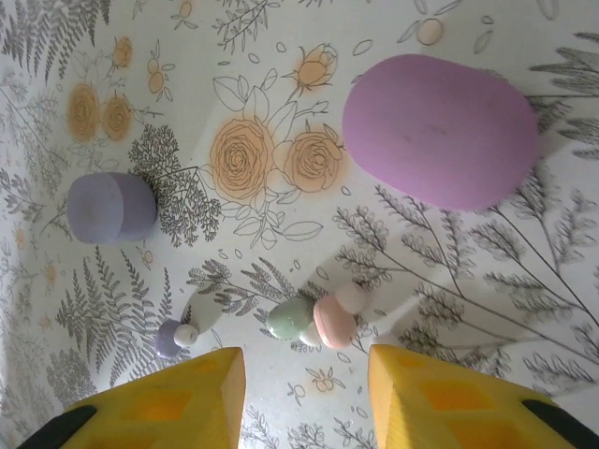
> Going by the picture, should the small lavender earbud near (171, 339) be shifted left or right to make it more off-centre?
left
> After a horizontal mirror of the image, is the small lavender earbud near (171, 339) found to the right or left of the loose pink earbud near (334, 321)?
right
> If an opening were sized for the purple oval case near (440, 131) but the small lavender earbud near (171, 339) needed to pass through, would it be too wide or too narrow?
too wide
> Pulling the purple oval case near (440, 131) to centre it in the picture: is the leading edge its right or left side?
left
